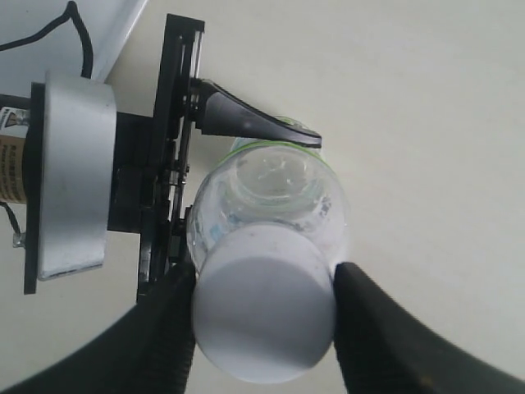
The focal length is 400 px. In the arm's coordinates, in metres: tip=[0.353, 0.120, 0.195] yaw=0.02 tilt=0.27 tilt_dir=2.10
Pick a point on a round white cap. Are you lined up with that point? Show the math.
Round white cap: at (265, 309)
Going straight down, the gripper lands at: (266, 294)
Error right in the image ≈ 0.001 m
Error up in the image ≈ 0.003 m
Image right, in the arm's axes = (cos(yaw), sin(yaw)) = (cos(0.02), sin(0.02)) = (1.000, 0.020)
Image up, in the arm's axes = (-sin(yaw), cos(yaw)) = (-0.020, 1.000)
Move = error right × image right + error up × image up = 0.001 × (1.000, 0.020) + 0.003 × (-0.020, 1.000) = (0.001, 0.003) m
New position = tip + move = (0.353, 0.120) + (0.001, 0.003) = (0.354, 0.123) m
Distance to move = √(0.001² + 0.003²) = 0.003 m
Lined up (within 0.02 m)? 0.003 < 0.02, so yes
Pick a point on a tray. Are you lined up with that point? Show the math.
Tray: at (34, 20)
Going straight down, the gripper lands at: (266, 294)
Error right in the image ≈ -0.227 m
Error up in the image ≈ 0.138 m
Image right, in the arm's axes = (cos(yaw), sin(yaw)) = (cos(0.02), sin(0.02)) = (1.000, 0.020)
Image up, in the arm's axes = (-sin(yaw), cos(yaw)) = (-0.020, 1.000)
Move = error right × image right + error up × image up = -0.227 × (1.000, 0.020) + 0.138 × (-0.020, 1.000) = (-0.230, 0.133) m
New position = tip + move = (0.353, 0.120) + (-0.230, 0.133) = (0.123, 0.253) m
Distance to move = √((-0.230)² + 0.133²) = 0.266 m
Lined up (within 0.02 m)? 0.266 ≥ 0.02, so no
